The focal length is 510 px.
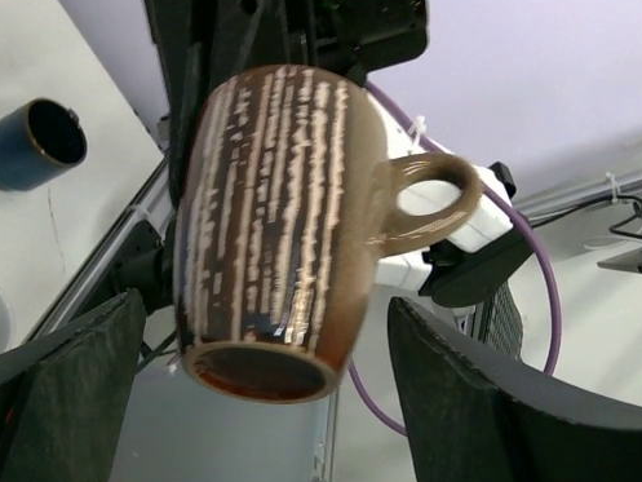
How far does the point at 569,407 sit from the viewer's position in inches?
2.90

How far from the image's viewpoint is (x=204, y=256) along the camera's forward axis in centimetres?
12.4

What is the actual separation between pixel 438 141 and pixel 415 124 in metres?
0.34

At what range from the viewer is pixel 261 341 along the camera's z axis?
4.48 inches

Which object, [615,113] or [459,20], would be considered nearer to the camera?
[459,20]

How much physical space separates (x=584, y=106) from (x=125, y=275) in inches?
23.96

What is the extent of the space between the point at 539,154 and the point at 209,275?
0.70 metres

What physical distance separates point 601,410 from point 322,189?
7.9cm

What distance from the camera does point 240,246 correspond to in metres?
0.12

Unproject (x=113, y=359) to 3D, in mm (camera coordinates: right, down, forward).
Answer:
(-51, 29, 120)

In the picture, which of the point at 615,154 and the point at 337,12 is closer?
the point at 337,12

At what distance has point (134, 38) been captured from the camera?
666 millimetres

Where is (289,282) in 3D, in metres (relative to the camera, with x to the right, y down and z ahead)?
(-0.007, 0.010, 0.119)

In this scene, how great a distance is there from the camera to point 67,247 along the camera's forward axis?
19.39 inches

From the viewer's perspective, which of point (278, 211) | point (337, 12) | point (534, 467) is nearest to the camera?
point (534, 467)

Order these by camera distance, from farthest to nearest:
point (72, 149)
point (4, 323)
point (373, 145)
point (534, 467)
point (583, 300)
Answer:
point (583, 300), point (72, 149), point (4, 323), point (373, 145), point (534, 467)

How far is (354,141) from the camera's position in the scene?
14.3cm

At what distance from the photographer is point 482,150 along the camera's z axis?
725 millimetres

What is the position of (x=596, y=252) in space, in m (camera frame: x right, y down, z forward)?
(0.418, 0.018, 0.798)

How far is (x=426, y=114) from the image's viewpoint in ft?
2.29

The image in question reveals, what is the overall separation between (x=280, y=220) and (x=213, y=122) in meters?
0.04

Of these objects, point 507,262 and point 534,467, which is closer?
point 534,467

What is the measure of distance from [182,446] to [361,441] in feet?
1.94
